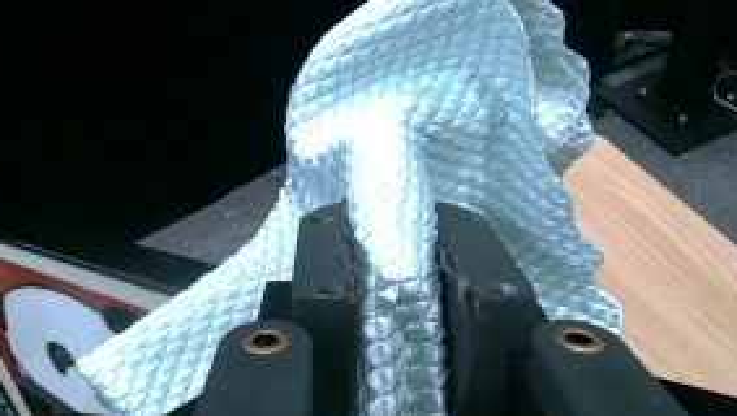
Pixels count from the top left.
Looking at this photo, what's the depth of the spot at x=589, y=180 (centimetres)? 51.9 centimetres.
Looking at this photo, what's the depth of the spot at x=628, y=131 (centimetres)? 145.2 centimetres.
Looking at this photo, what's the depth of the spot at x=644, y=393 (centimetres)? 6.2 centimetres.
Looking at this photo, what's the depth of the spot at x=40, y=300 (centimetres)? 17.2 centimetres.
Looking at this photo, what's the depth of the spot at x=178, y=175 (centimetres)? 122.6 centimetres.
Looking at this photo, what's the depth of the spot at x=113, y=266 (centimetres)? 14.6 centimetres.
